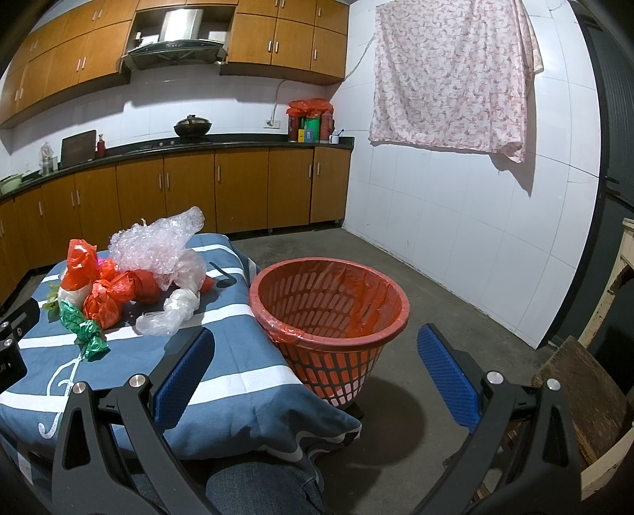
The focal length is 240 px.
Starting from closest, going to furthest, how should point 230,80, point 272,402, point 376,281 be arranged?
1. point 272,402
2. point 376,281
3. point 230,80

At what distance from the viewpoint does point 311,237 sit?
205.4cm

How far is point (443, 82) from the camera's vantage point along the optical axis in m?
1.046

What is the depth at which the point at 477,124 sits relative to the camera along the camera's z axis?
967mm

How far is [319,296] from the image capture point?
0.560 m

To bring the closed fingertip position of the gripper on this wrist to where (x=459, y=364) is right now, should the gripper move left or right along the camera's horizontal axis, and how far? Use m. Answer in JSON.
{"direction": "right", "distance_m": 0.051}

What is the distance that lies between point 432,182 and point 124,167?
2039 mm

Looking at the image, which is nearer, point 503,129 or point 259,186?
point 503,129

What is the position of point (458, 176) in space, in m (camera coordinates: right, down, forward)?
(0.806, -0.470, 1.188)

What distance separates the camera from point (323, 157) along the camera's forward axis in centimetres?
190.3

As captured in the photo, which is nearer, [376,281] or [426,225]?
[376,281]

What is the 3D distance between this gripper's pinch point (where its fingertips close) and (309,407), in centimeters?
18.6

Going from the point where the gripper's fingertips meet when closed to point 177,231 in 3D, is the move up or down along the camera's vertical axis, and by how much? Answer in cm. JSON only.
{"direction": "up", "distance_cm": 7.9}

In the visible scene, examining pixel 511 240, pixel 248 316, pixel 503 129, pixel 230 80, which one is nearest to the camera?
pixel 248 316

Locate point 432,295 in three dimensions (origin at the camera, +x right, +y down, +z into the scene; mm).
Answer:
(680, 222, 1330)

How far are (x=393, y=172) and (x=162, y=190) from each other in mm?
1644

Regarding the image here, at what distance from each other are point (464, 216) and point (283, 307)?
47.19 inches

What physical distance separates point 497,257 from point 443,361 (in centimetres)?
133.9

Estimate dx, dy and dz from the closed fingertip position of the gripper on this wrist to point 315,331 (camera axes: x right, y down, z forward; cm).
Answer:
(-0.7, 14.2, 45.1)

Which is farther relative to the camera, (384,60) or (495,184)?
(384,60)

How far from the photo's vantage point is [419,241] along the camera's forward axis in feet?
5.091

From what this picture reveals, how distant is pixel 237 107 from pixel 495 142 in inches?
80.93

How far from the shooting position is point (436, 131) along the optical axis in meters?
1.220

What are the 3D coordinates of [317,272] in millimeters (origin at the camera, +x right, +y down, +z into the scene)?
(-1, 31, 542)

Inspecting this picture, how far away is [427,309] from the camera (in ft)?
3.957

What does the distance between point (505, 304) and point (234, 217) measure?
6.231 ft

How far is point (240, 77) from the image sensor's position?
1720 millimetres
